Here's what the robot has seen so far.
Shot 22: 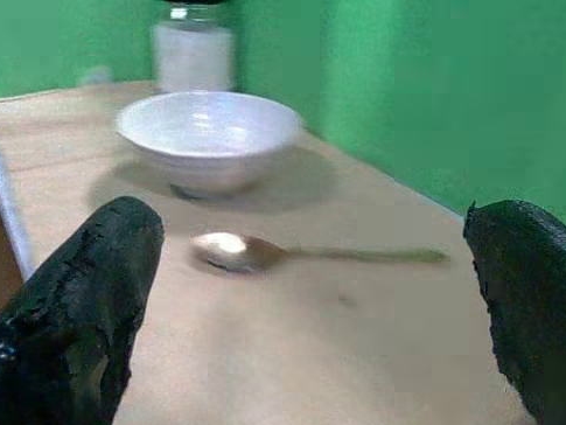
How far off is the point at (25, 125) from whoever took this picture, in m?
0.522

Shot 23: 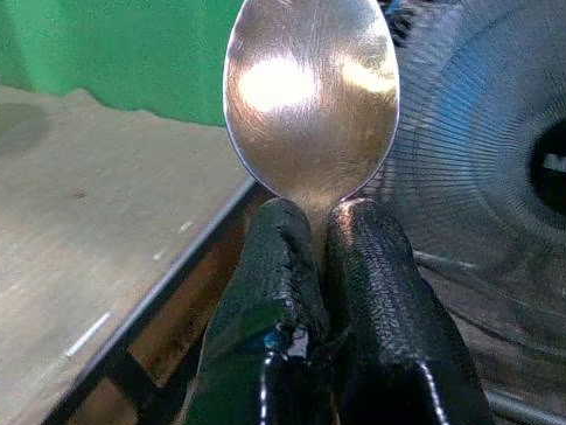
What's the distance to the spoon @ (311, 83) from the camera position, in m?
0.115

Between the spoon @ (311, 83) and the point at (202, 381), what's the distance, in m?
0.077

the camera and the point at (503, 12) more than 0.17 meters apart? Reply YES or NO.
YES

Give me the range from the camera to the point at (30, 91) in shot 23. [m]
0.552

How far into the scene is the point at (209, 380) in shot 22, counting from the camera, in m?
0.249

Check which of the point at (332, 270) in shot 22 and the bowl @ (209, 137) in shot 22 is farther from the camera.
bowl @ (209, 137) in shot 22

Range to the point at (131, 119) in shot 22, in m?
0.412

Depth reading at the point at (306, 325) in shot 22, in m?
0.288

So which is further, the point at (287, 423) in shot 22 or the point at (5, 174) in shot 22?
point at (5, 174) in shot 22

